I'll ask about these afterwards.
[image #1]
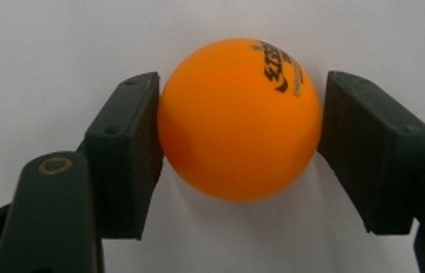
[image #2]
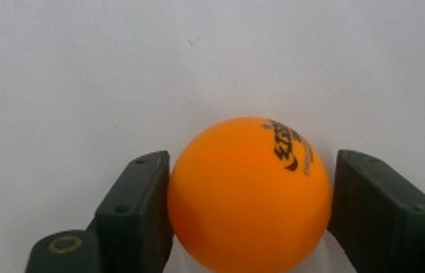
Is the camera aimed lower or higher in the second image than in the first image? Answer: higher
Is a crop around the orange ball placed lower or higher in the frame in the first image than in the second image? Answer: higher
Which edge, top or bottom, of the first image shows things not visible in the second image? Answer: bottom
